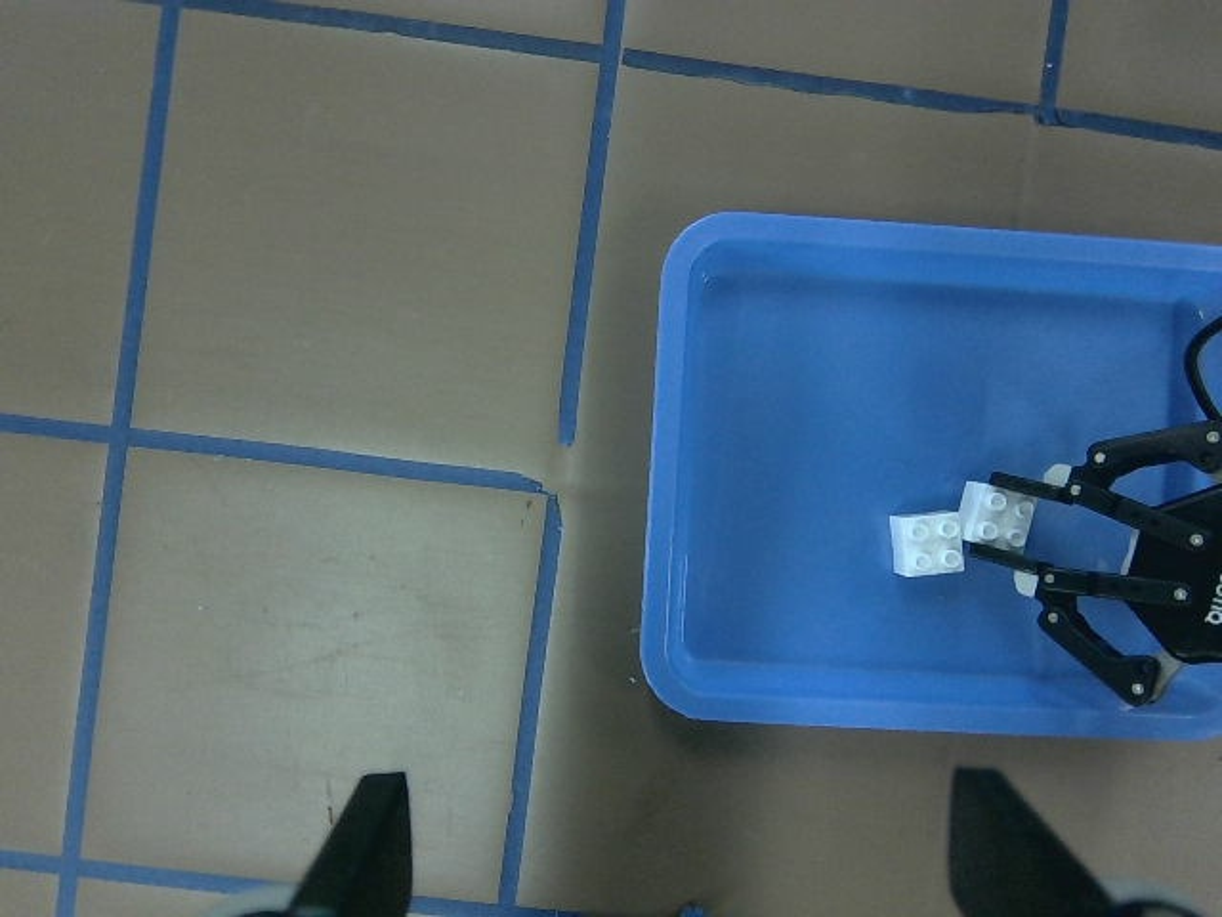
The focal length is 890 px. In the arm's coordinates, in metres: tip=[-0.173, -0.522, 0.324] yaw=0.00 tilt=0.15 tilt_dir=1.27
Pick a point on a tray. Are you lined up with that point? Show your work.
Tray: at (841, 384)
Going straight down, the gripper lands at: (618, 584)
Gap right in the picture ≈ 0.126 m
Gap up in the picture ≈ 0.107 m
Picture right, in the arm's axes = (cos(yaw), sin(yaw)) = (cos(0.00), sin(0.00)) = (1.000, 0.000)
Picture up, in the arm's axes = (-sin(yaw), cos(yaw)) = (0.000, 1.000)
Move = gap right · picture right + gap up · picture up = 0.126 · (1.000, 0.000) + 0.107 · (0.000, 1.000) = (0.126, 0.107) m
Target = tip + move = (-0.173, -0.522) + (0.126, 0.107) = (-0.047, -0.415) m
Distance to move = √(0.126² + 0.107²) = 0.165 m
Lined up (within 0.02 m)? 0.165 ≥ 0.02, so no
